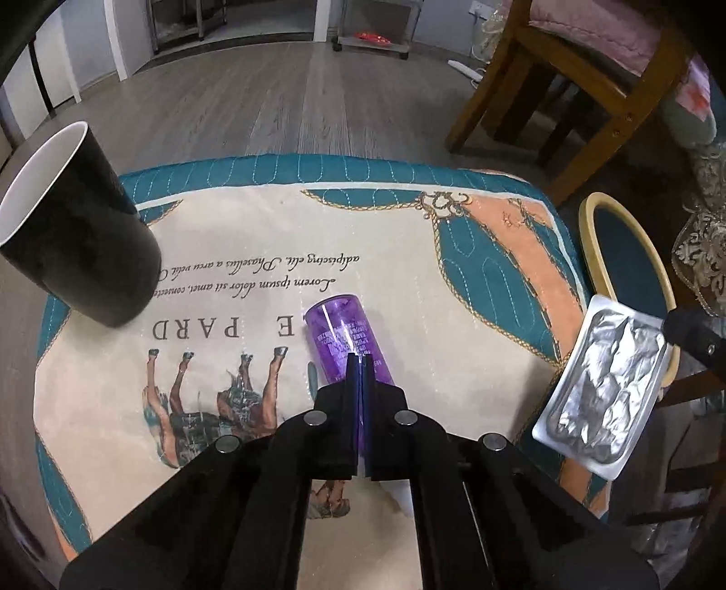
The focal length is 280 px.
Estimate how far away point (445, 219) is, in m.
0.210
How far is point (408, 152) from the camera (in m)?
0.598
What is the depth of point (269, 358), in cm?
15.4
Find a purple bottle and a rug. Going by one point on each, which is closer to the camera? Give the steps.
Purple bottle: pixel (339, 324), depth ≈ 14.0 cm
Rug: pixel (462, 267), depth ≈ 19.6 cm
Depths: 14.0 < 19.6
Answer: purple bottle
